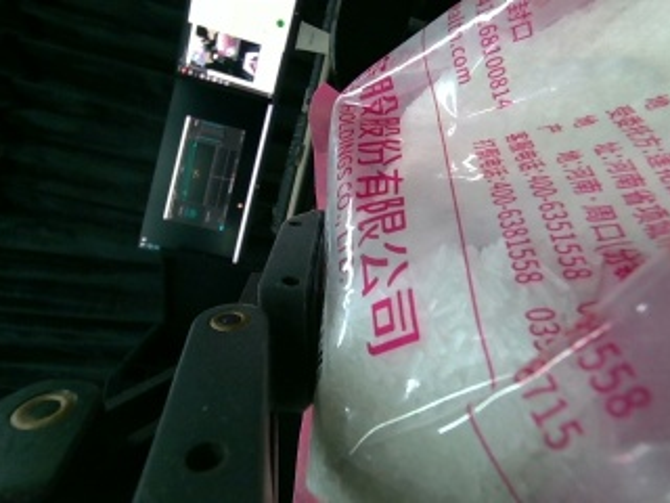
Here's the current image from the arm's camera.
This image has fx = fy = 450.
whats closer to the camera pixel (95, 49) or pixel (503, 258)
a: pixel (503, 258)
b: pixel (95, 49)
a
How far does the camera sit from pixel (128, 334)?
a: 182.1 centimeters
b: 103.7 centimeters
a
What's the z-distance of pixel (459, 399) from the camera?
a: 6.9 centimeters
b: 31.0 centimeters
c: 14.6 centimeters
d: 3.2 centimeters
a
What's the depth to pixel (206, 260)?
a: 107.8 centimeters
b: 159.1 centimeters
b
